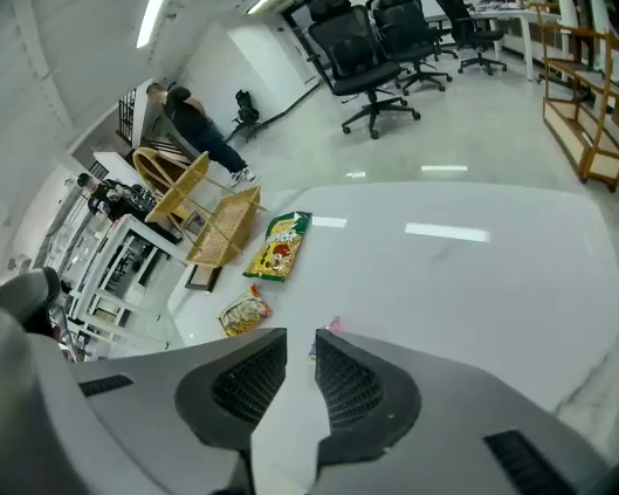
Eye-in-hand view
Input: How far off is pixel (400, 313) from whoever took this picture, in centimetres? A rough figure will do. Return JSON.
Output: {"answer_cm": 20}
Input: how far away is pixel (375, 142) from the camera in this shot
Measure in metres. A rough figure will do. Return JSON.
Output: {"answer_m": 1.17}
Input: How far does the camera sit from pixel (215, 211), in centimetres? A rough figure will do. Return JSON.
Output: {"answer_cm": 56}
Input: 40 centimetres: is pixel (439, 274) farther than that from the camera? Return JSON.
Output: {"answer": false}
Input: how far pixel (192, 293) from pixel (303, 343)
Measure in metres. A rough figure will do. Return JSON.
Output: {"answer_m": 0.40}
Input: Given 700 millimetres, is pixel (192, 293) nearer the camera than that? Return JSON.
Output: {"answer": true}
